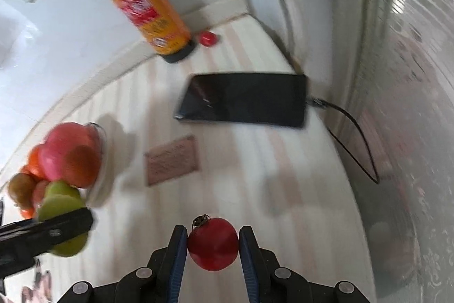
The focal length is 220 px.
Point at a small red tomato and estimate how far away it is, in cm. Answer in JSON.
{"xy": [213, 244], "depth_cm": 11.7}
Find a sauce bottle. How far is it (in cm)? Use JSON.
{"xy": [151, 21], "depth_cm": 22.8}
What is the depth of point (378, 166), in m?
0.262
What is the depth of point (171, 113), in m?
0.277
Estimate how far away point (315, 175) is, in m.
0.189
